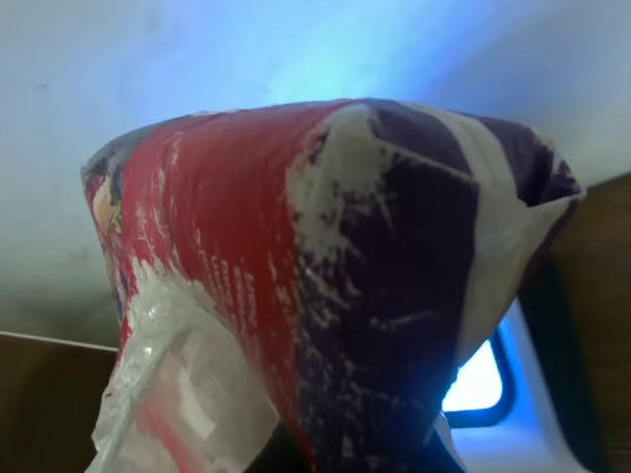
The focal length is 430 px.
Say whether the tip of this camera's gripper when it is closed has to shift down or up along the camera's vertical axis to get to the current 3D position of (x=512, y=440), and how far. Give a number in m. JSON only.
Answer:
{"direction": "down", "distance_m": 0.037}

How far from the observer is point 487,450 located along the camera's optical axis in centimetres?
15.0

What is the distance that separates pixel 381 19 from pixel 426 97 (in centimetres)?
4.0

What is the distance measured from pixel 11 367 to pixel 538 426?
0.853 meters

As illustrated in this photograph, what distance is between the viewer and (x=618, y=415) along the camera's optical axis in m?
0.169

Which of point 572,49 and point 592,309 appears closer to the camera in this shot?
point 572,49

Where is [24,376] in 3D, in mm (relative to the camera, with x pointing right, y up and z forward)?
(-488, -236, 752)

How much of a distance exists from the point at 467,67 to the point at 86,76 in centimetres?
16.0

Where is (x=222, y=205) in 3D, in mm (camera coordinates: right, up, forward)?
(-14, 5, 67)

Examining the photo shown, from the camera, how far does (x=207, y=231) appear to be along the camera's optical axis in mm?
71

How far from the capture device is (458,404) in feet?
0.521

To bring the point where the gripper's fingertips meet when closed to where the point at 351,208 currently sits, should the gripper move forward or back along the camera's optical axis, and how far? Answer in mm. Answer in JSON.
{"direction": "back", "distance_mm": 44}

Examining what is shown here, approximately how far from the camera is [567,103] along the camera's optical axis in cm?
16.7

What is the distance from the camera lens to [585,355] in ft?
0.612

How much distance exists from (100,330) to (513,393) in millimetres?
654

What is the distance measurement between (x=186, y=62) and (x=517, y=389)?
177 millimetres

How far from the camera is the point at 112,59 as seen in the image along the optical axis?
17.9 centimetres

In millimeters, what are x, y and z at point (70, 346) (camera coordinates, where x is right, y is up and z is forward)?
(-438, -197, 798)

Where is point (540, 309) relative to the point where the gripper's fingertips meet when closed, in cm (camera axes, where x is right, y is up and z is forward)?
(9.6, 0.1, 9.4)

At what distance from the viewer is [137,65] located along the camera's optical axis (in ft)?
0.594

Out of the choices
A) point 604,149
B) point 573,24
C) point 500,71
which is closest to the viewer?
point 573,24

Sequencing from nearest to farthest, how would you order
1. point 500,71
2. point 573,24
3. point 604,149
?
1. point 573,24
2. point 500,71
3. point 604,149

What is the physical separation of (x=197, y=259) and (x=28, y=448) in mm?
871

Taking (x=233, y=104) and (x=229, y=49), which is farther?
(x=233, y=104)

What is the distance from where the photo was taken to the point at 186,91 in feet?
0.628

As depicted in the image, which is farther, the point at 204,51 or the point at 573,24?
the point at 204,51

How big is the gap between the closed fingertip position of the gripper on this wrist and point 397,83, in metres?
0.127
